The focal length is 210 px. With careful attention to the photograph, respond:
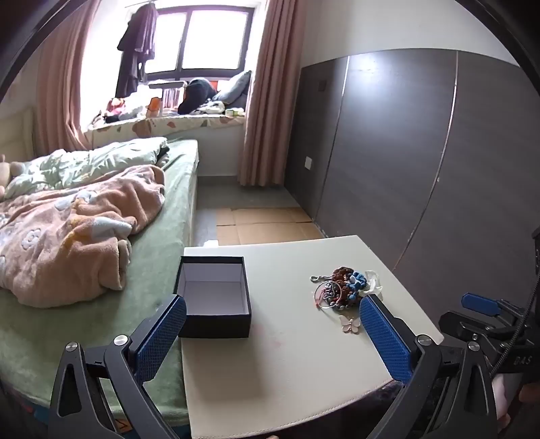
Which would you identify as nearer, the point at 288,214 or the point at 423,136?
the point at 423,136

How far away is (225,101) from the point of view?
1602 millimetres

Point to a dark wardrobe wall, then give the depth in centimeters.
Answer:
[421, 152], 59.6 centimeters

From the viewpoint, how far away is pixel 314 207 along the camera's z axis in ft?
4.814

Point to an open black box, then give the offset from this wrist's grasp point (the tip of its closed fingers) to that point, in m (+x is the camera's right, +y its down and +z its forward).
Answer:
[214, 300], offset (-0.093, 0.071, 0.186)

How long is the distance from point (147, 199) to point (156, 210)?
4.1cm

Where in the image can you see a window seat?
(168,118)

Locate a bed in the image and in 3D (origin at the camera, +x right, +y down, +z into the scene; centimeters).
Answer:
[158, 270], at (-21.5, 6.7, 34.9)

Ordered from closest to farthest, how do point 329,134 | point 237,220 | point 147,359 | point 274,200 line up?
point 147,359
point 329,134
point 237,220
point 274,200

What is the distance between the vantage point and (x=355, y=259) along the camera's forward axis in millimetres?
452

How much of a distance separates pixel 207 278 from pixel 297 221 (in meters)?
1.170

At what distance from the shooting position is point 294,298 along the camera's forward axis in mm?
347

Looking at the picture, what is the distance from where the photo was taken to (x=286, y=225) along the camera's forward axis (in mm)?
1405

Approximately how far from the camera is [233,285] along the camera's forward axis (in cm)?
35.1

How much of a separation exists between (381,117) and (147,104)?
7.804ft

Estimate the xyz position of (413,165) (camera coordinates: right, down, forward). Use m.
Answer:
(0.560, -0.272, 0.649)

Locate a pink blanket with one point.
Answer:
(74, 230)

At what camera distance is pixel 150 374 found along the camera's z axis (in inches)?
2.36

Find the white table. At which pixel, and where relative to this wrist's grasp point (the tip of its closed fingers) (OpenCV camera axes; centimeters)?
(290,364), offset (2.5, 14.1, 11.2)

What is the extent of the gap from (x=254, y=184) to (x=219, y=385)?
1.707 metres

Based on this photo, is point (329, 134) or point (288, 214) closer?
point (329, 134)

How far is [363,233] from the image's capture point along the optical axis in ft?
3.221

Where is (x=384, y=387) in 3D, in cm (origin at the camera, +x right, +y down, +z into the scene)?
(16.1, 21.8, 20.3)
